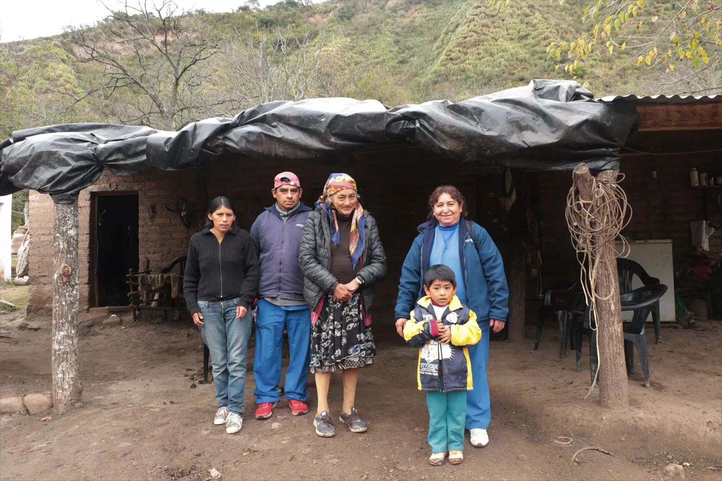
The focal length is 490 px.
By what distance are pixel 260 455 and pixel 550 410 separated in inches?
88.8

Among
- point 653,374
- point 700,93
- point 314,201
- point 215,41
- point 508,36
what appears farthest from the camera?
point 508,36

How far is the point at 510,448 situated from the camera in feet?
10.8

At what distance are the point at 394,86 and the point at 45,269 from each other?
22715mm

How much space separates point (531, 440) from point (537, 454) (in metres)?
0.22

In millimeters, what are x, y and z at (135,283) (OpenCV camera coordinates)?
(-3823, 732, 8320)

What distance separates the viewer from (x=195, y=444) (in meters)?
3.49

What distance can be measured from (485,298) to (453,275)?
1.38 feet

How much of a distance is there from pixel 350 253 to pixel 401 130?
1.00 metres

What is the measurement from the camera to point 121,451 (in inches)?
134

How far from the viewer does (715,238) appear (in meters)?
6.86

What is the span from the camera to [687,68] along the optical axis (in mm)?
17328

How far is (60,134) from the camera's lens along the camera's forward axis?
426cm

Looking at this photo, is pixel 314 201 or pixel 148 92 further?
pixel 148 92

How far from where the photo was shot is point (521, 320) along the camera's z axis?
6250 mm

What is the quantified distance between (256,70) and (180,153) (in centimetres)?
1774

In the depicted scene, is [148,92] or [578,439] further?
[148,92]

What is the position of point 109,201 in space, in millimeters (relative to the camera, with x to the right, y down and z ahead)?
(-5877, -905, 11445)

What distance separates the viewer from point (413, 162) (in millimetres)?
6965

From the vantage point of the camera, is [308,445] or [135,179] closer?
[308,445]

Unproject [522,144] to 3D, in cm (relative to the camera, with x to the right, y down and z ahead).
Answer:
(113, -67, 344)

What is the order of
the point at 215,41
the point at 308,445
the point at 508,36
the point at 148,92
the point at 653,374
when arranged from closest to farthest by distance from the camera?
the point at 308,445 < the point at 653,374 < the point at 148,92 < the point at 215,41 < the point at 508,36

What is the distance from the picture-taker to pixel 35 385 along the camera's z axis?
16.8 feet
